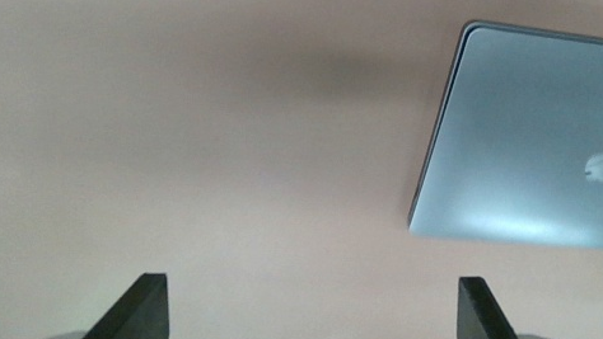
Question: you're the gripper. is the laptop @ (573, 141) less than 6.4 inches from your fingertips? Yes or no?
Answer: No

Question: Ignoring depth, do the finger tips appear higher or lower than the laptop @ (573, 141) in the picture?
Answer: Lower

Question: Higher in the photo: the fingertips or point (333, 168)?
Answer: Point (333, 168)

